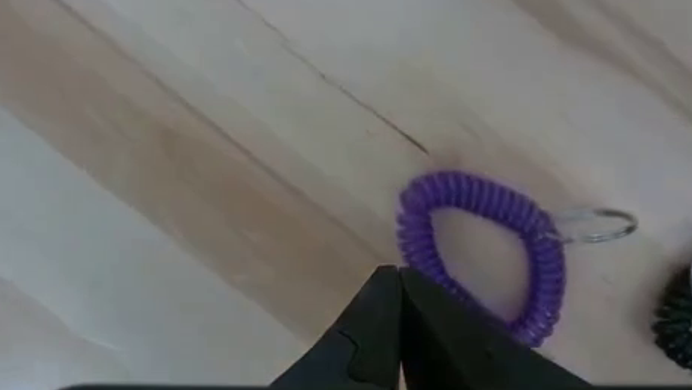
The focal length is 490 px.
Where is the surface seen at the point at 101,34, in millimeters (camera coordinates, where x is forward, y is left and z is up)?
(136, 68, 45)

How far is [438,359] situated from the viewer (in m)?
0.072

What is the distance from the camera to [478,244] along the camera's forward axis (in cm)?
14.0

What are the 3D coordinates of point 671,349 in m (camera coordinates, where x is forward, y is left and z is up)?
(0.137, -0.093, -0.044)

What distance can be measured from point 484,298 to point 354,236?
42 mm

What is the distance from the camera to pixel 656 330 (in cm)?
13.7

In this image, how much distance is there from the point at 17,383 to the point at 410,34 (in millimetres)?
162

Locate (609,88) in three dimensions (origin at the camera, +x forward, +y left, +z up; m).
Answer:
(0.130, -0.071, 0.029)

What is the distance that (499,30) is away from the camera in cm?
13.0

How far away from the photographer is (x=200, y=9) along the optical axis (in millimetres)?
133

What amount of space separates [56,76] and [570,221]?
151mm

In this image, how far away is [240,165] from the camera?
0.140m

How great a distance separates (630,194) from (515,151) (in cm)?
3.4

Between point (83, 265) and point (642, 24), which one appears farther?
point (83, 265)

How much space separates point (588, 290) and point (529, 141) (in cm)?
4.7

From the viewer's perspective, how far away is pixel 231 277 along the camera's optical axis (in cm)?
14.6

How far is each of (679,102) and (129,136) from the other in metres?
0.152

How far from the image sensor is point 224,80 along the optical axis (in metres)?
0.136

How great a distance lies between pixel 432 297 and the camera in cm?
8.7
